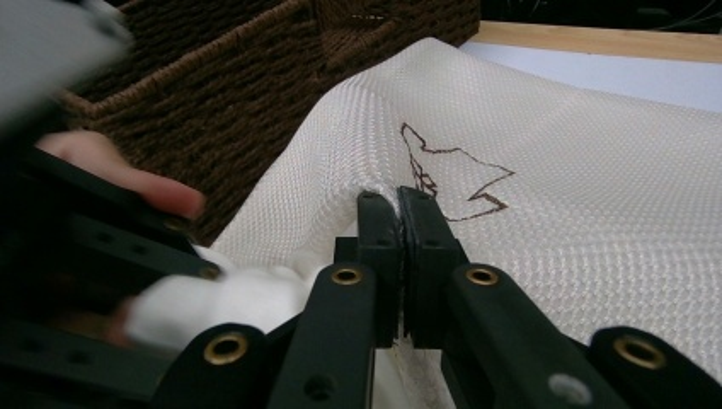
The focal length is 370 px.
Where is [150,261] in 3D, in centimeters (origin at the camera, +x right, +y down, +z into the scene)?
(-6.4, 1.7, 11.2)

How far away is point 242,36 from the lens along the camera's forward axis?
8.84 inches

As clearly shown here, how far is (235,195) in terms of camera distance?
263 millimetres

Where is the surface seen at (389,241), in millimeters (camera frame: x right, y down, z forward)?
(6, 8, 82)

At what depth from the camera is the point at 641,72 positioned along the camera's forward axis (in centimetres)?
30.1

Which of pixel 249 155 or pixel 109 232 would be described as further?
pixel 249 155

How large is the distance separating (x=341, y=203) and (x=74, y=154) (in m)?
0.091

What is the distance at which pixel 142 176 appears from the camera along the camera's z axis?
124 millimetres

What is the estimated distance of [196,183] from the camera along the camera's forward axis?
241mm

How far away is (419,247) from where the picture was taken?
7.8cm

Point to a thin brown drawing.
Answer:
(452,174)

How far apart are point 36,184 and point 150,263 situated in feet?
0.117

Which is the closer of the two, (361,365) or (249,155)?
(361,365)

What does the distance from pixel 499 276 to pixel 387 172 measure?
0.194ft

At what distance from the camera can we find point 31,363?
0.085m

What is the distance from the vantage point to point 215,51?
0.711 ft

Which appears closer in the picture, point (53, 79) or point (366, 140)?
point (53, 79)

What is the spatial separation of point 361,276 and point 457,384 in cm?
2.6
